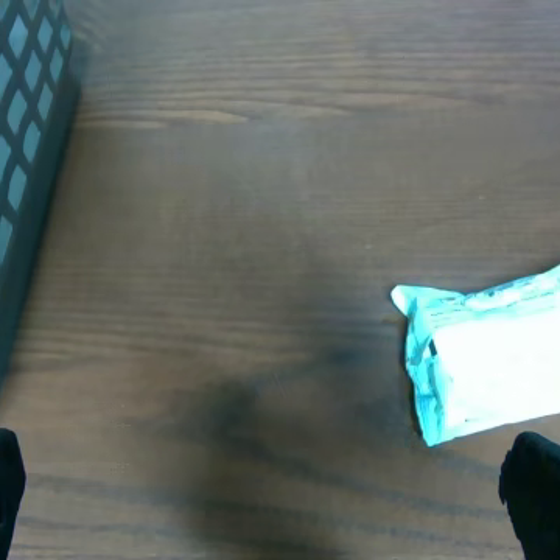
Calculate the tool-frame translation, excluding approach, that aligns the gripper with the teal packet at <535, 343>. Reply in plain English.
It's 13.1 centimetres to the right and 6.0 centimetres down in the gripper's frame.
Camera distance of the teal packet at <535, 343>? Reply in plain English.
Close to 23.9 centimetres.
